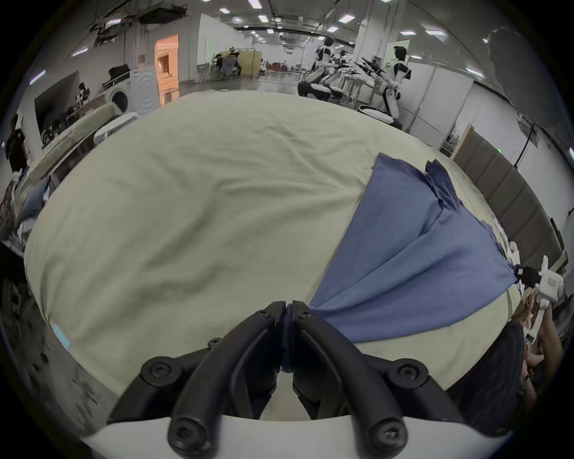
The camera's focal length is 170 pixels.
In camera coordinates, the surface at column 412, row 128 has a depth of 240 cm.
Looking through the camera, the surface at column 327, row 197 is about 22 cm away.
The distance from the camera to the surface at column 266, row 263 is 16 cm.
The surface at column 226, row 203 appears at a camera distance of 19 cm.
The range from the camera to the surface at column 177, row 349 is 9 cm.
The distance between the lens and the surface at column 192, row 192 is 19 cm.
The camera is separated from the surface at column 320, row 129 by 39 cm.
